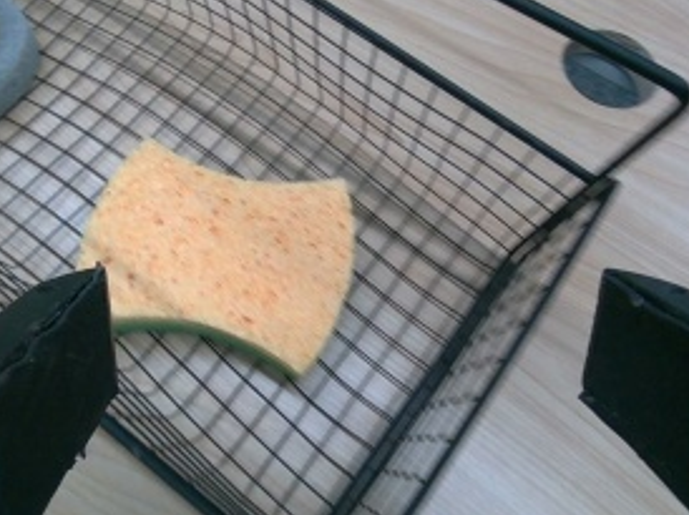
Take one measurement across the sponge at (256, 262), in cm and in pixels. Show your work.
Real span ≈ 9.9 cm
Edges: (90, 219), (348, 286)
Span in the image = √((348 - 90)² + (286 - 219)²) = 267 px
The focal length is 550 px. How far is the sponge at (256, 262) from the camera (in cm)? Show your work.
Depth = focal length × real span / span in the image = 550 × 9.9 / 267 = 20.4 cm
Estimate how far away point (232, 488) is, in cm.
20.0
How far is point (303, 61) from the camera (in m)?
0.266
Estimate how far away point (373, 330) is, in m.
0.222
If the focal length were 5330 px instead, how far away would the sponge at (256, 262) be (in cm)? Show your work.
Depth = focal length × real span / span in the image = 5330 × 9.9 / 267 = 197.6 cm
